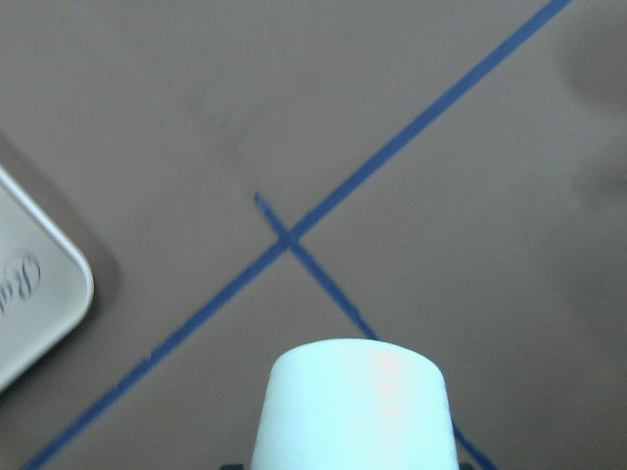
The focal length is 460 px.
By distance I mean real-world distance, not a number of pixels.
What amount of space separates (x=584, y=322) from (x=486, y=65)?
216 mm

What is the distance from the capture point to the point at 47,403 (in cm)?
33.8

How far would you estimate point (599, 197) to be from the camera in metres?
0.35

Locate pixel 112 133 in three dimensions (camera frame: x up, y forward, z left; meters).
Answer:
(0.071, 0.311, 0.138)

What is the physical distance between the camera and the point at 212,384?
0.35 m

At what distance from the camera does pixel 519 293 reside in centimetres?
35.5

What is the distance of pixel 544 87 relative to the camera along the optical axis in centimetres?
32.9

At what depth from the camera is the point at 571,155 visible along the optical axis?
1.112 feet

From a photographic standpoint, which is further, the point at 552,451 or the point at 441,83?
the point at 552,451

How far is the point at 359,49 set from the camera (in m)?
0.31

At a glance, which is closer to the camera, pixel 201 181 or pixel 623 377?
pixel 201 181

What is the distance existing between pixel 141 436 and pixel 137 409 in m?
0.02

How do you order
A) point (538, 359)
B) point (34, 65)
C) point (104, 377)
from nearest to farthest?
point (34, 65) → point (104, 377) → point (538, 359)

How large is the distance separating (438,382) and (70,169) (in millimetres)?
282

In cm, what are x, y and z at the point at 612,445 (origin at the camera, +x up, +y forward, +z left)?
(-17.6, 38.3, -25.3)

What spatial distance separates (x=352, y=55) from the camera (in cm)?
31.4

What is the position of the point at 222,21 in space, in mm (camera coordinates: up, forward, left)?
(145, 304, 61)

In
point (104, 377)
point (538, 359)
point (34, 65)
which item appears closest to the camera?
point (34, 65)

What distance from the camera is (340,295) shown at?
13.50 inches

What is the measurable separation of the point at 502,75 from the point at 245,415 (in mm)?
316

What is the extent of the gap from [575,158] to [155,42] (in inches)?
12.25

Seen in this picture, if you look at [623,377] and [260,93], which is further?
[623,377]
